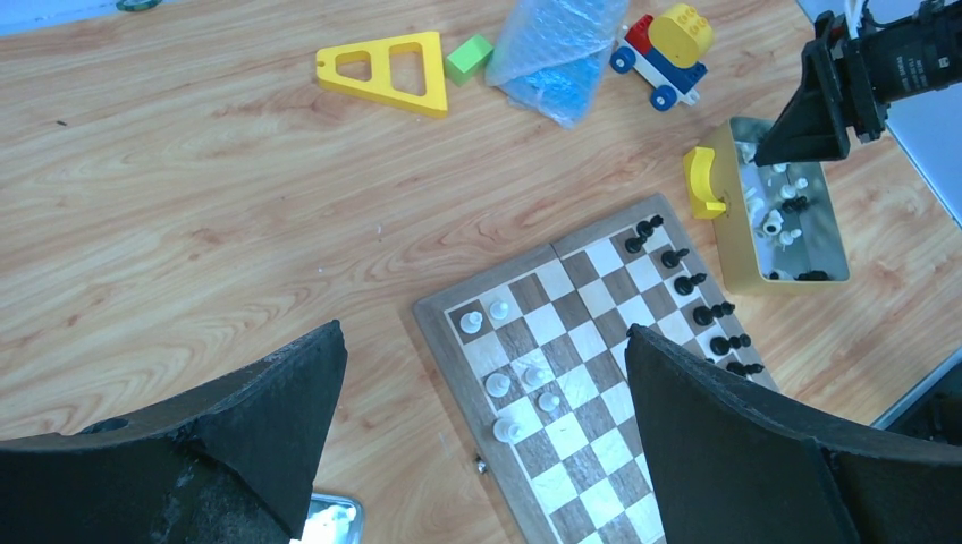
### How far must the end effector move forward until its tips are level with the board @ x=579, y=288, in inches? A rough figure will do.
8 in

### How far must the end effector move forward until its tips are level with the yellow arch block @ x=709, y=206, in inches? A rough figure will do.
12 in

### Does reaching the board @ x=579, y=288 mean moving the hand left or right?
Right

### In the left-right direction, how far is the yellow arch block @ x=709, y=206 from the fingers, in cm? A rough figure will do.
23 cm to the right

